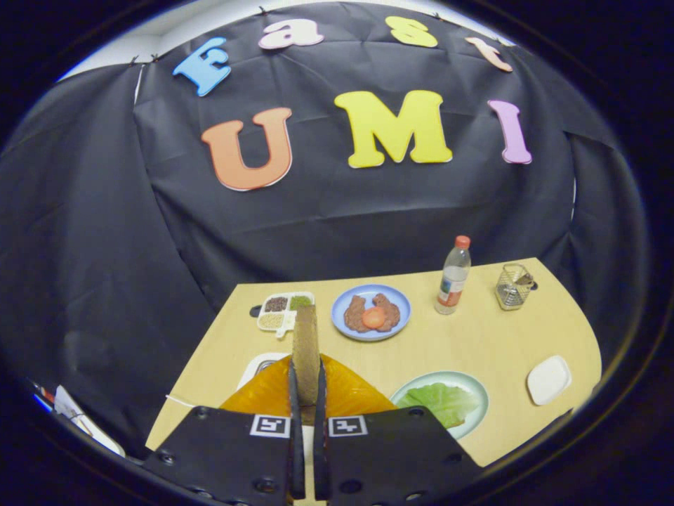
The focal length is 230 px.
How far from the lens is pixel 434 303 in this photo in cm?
59.3

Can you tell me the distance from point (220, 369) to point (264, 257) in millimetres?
520

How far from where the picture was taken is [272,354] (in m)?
0.312

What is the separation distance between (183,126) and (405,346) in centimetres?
108.4

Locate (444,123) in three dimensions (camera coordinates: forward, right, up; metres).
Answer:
(0.586, 0.391, 0.509)

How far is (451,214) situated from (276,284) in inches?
27.84

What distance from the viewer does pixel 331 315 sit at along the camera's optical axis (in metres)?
0.565

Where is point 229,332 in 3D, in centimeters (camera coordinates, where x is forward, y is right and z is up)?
(56.6, -30.5, -26.5)

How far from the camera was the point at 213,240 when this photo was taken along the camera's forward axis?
80.7cm

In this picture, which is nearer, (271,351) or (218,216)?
(271,351)

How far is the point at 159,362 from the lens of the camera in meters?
0.569

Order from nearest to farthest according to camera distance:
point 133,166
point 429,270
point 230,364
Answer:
point 230,364
point 133,166
point 429,270

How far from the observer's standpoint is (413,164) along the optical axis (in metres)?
0.687

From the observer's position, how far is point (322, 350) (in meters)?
0.497

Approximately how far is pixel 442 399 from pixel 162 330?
0.933m

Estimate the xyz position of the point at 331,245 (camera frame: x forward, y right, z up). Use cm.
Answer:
(83.9, -2.2, 3.1)

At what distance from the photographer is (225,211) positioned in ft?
2.484

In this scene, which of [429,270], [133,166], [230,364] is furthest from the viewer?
[429,270]

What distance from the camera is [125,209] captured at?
1.648 feet

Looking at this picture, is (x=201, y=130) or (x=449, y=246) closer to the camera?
(x=201, y=130)

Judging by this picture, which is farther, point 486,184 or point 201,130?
point 486,184

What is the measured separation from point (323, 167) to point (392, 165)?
0.235 meters

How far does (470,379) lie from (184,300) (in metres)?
0.992
